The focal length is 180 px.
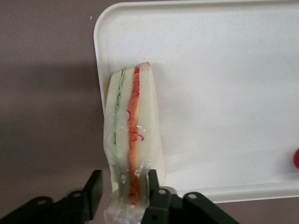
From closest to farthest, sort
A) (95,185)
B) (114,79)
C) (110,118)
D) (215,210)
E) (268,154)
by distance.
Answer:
1. (215,210)
2. (95,185)
3. (110,118)
4. (114,79)
5. (268,154)

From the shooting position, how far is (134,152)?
146 mm

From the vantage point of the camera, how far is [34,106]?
0.225 m

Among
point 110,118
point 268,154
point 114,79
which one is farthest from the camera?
point 268,154

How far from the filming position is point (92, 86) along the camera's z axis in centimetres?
22.1

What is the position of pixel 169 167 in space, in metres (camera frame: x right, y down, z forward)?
(0.027, 0.076, 0.260)

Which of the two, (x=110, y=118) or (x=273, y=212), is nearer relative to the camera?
(x=110, y=118)

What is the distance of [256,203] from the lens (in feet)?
0.968

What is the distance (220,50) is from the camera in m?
0.213

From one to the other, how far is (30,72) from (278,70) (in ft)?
0.986

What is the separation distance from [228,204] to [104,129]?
0.251 m

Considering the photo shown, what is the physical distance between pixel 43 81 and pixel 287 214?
1.391 ft

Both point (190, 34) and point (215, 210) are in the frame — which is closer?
point (215, 210)

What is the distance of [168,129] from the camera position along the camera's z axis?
240mm

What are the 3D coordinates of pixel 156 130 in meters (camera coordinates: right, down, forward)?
(0.006, 0.015, 0.174)

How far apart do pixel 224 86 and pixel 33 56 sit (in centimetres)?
22.9

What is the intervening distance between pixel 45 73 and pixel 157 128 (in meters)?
0.147

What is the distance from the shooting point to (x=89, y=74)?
8.50 inches

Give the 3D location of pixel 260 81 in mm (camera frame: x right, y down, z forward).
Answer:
(138, -41, 227)

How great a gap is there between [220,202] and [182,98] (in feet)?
0.583

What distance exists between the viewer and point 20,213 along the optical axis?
0.095 meters

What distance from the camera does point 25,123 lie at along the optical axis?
0.757 ft

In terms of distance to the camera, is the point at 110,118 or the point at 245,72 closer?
the point at 110,118
